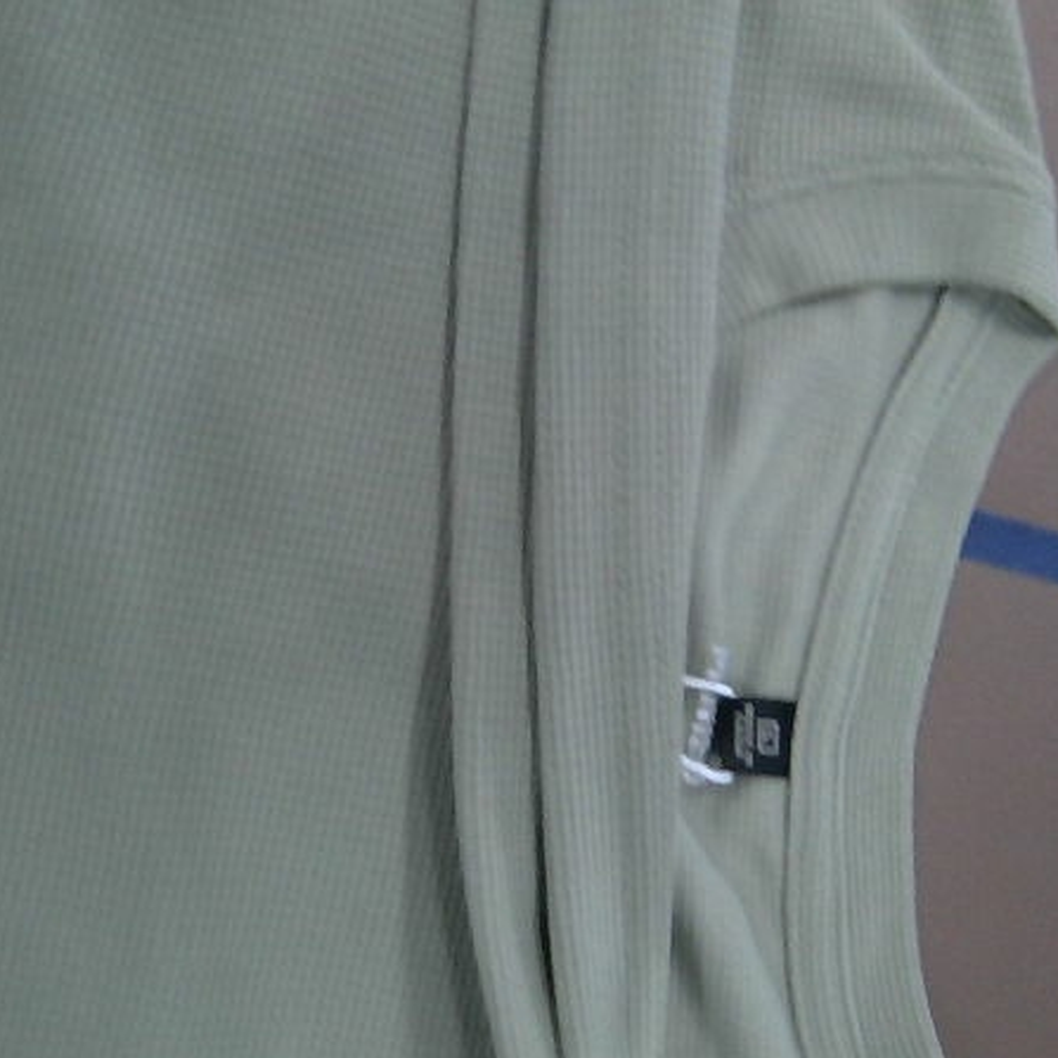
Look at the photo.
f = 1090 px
<question>Depth estimate for the tag, please. No need to be exact.</question>
<answer>The tag sits 20 cm from the camera.</answer>
